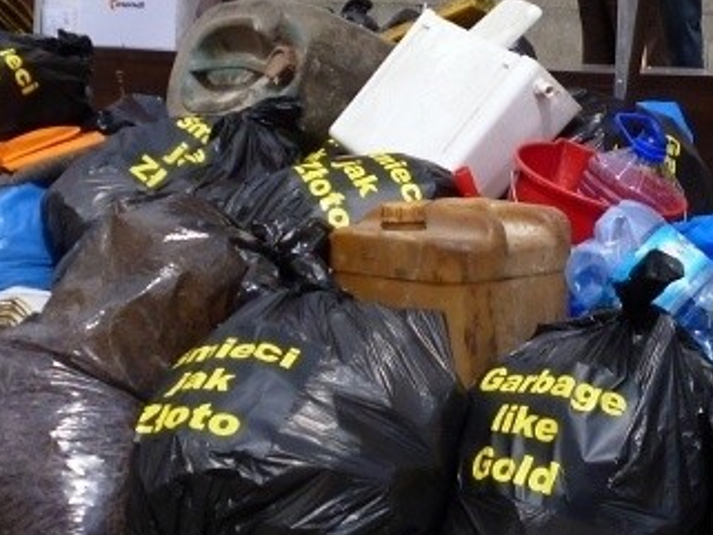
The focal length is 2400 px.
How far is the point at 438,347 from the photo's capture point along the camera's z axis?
4362 mm

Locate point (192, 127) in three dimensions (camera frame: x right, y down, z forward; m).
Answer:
(-0.42, -0.35, 6.10)

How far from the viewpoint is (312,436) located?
4.08m

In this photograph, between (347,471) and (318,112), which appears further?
(318,112)

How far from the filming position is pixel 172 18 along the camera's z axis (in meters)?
8.19

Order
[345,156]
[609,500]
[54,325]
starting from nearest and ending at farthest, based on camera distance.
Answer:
[609,500] → [54,325] → [345,156]

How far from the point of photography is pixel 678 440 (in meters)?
4.12

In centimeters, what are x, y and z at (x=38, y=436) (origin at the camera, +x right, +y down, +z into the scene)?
(-58, 31, 447)

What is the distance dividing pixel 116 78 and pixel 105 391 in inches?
127

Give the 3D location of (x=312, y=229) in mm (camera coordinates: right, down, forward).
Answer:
(-94, -80, 5110)

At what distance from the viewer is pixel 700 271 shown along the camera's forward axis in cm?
481

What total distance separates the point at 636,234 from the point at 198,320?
0.97m

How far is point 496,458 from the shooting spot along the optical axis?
414 centimetres

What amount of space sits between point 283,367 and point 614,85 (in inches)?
95.6

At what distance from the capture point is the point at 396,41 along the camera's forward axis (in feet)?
22.0

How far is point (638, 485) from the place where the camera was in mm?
4052

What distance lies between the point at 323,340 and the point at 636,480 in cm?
62

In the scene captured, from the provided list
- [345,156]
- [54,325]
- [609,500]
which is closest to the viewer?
[609,500]

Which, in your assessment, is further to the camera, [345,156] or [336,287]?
[345,156]

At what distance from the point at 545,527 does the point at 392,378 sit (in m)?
0.40

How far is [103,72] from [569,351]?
12.4 feet

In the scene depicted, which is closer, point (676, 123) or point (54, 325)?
point (54, 325)

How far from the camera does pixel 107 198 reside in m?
5.83
